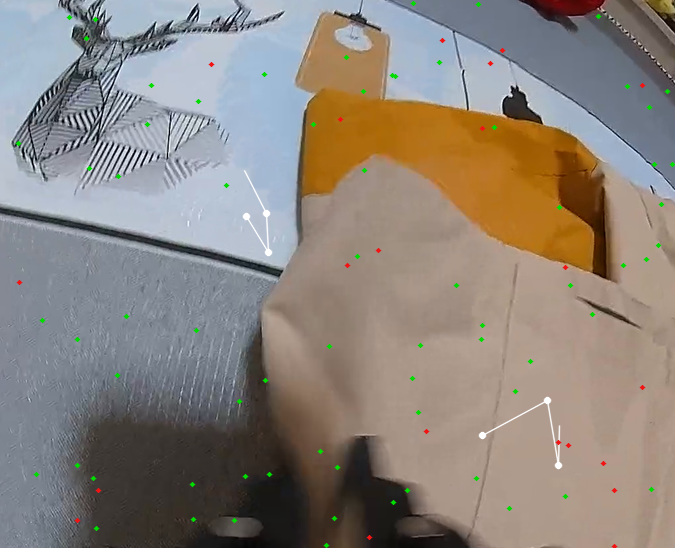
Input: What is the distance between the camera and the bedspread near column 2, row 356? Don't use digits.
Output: one hundred twenty-two millimetres
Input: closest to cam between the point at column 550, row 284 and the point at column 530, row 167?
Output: the point at column 550, row 284
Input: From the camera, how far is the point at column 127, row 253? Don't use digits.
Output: one hundred sixty millimetres
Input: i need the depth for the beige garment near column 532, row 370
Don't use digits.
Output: one hundred seventy-one millimetres
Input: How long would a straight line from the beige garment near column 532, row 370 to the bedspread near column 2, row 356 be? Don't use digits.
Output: two hundred thirty-four millimetres
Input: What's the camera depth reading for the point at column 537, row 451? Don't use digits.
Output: one hundred fifty-seven millimetres
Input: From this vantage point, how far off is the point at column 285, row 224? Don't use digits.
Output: one hundred ninety-three millimetres
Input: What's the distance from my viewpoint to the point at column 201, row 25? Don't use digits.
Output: two hundred thirty-four millimetres
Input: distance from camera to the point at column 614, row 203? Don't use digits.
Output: two hundred thirty-four millimetres
